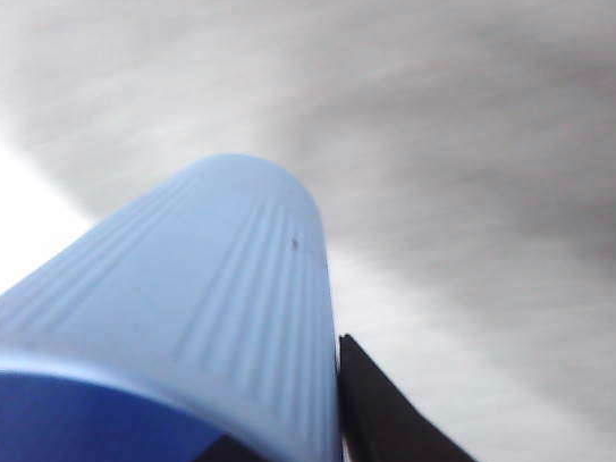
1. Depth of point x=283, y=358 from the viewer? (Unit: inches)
The camera is 3.5 inches from point x=283, y=358.
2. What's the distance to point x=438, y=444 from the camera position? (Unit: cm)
Close to 7.7 centimetres.
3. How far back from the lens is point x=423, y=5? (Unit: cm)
Somewhere near 17.3 centimetres.
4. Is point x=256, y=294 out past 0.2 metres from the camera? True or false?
false
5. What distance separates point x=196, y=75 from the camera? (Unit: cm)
23.8 centimetres, roughly.
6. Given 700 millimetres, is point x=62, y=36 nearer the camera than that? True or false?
true
